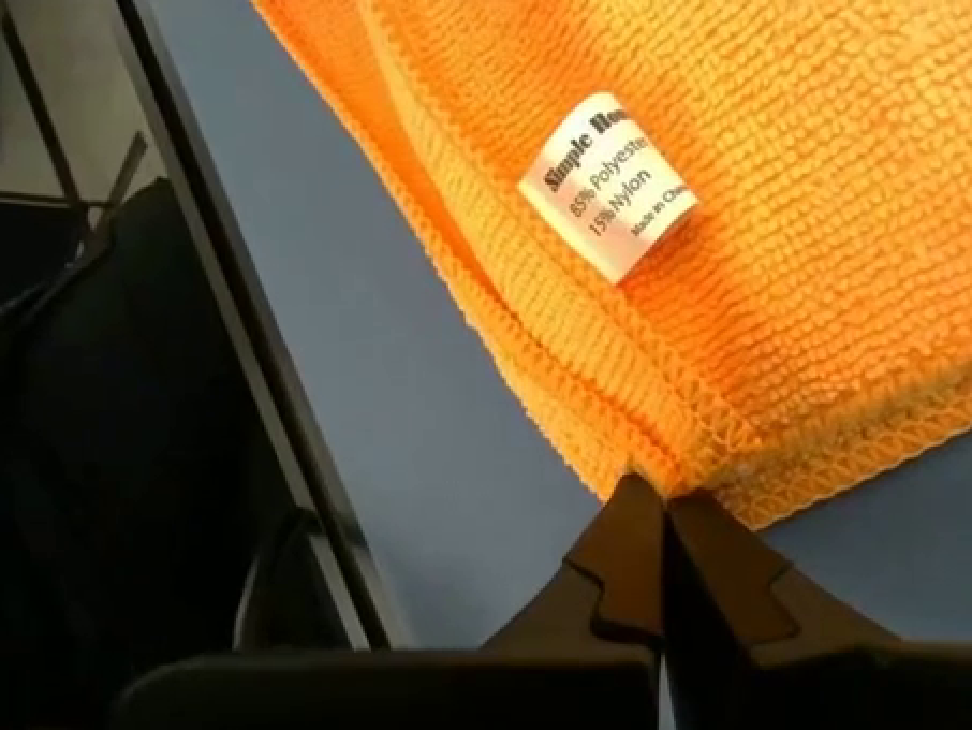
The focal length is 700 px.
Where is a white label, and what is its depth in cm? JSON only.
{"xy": [612, 192], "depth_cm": 10.6}
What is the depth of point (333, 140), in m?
0.162
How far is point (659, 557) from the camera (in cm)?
7.8
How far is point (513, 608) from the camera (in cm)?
13.7
